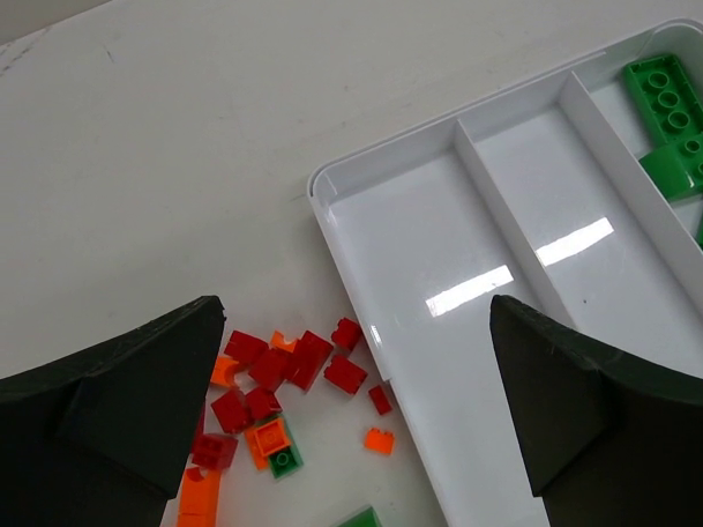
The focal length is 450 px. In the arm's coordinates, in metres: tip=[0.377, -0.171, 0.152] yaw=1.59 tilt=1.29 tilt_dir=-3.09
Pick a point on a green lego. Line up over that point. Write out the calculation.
Green lego: pixel (686, 168)
Where the gripper would land: (380, 358)
Gap right in the image ≈ 0.185 m
Gap up in the image ≈ 0.109 m
Image right, in the arm's axes = (cos(yaw), sin(yaw)) = (cos(1.59), sin(1.59)) = (-0.019, 1.000)
Image up, in the arm's axes = (-sin(yaw), cos(yaw)) = (-1.000, -0.019)
Move = gap right · image right + gap up · image up = 0.185 · (-0.019, 1.000) + 0.109 · (-1.000, -0.019) = (-0.113, 0.183) m
Goal = tip + move = (0.377, -0.171) + (-0.113, 0.183) = (0.264, 0.012) m
Length of the move = √((-0.113)² + 0.183²) = 0.215 m
Lined up to begin with (within 0.02 m)? 0.215 ≥ 0.02, so no
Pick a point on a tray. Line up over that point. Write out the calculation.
Tray: pixel (522, 197)
Where the gripper would land: (380, 358)
Gap right in the image ≈ 0.092 m
Gap up in the image ≈ 0.107 m
Image right, in the arm's axes = (cos(yaw), sin(yaw)) = (cos(1.59), sin(1.59)) = (-0.019, 1.000)
Image up, in the arm's axes = (-sin(yaw), cos(yaw)) = (-1.000, -0.019)
Move = gap right · image right + gap up · image up = 0.092 · (-0.019, 1.000) + 0.107 · (-1.000, -0.019) = (-0.109, 0.090) m
Goal = tip + move = (0.377, -0.171) + (-0.109, 0.090) = (0.268, -0.081) m
Length of the move = √((-0.109)² + 0.090²) = 0.141 m
Lined up to begin with (within 0.02 m)? 0.141 ≥ 0.02, so no
